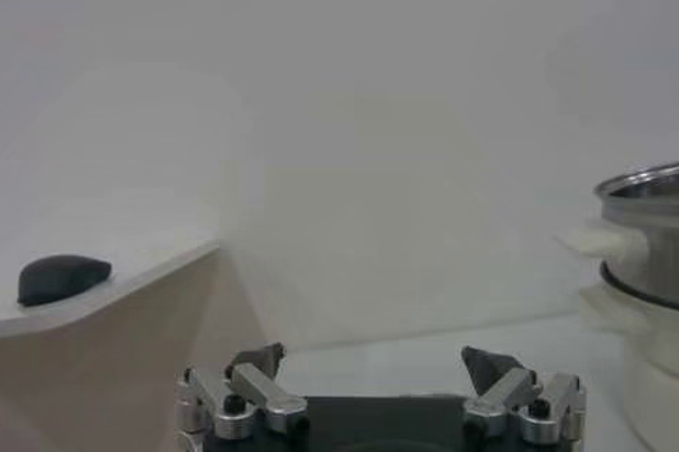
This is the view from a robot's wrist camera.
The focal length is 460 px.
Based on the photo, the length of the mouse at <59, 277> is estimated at 9.7 cm.
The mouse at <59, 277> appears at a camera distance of 47.0 cm.
